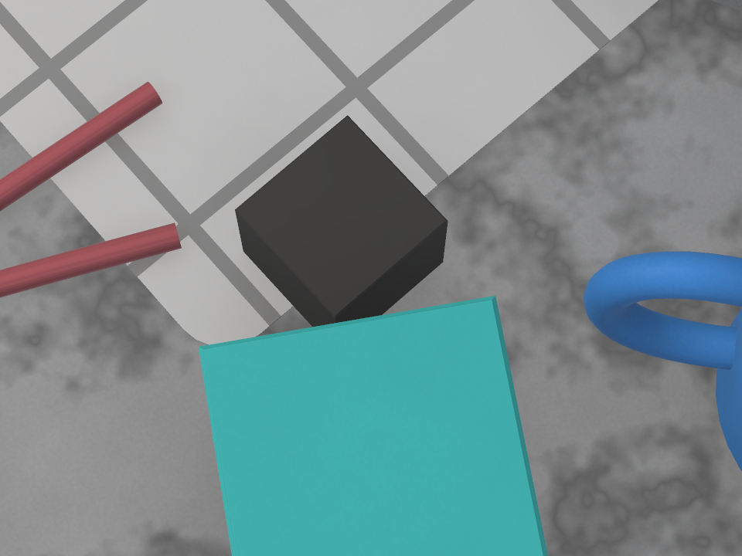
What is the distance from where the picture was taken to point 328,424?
43.4cm

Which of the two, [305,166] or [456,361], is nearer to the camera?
[456,361]

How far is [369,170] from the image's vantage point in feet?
1.573

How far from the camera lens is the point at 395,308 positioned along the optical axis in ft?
1.662

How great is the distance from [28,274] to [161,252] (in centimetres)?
3.2

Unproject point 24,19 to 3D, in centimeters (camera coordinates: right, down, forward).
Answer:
(-8.7, -6.5, 52.6)

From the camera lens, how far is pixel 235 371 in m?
0.437

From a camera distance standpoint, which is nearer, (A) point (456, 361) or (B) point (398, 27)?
(A) point (456, 361)

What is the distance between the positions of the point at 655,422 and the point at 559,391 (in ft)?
0.078

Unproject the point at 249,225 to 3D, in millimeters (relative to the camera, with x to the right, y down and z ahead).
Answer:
(-28, -12, 477)

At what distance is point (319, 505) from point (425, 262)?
8.5 cm

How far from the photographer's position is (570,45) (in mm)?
525

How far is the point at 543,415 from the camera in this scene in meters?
0.500

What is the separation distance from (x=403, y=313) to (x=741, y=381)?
0.268ft

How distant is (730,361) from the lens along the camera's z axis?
477mm

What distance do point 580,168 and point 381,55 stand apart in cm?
5.7

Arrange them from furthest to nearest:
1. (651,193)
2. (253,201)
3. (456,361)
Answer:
1. (651,193)
2. (253,201)
3. (456,361)

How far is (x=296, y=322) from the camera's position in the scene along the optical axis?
0.506m

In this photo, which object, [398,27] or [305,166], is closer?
[305,166]

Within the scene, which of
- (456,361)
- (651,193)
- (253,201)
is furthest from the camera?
(651,193)

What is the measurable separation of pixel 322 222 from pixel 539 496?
0.084m

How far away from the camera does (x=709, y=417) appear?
1.639ft

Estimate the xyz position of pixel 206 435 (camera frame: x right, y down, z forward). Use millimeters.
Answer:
(-39, 37, 498)
